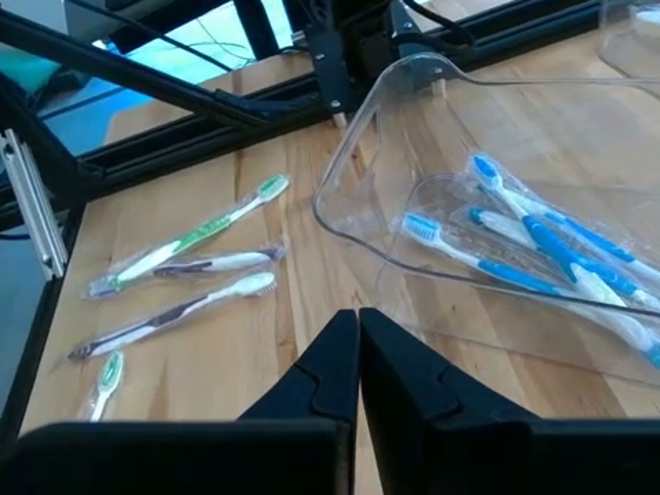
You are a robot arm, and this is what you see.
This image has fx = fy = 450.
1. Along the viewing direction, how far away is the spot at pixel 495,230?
The depth is 12.6 in.
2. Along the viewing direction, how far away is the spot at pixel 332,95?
The depth is 17.9 in.
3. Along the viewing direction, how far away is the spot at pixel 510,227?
The depth is 12.4 in.
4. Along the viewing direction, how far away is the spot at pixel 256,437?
The depth is 1.3 in.
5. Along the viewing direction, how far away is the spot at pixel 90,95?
The depth is 104.3 in.
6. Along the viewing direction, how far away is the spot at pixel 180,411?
The depth is 12.0 in.
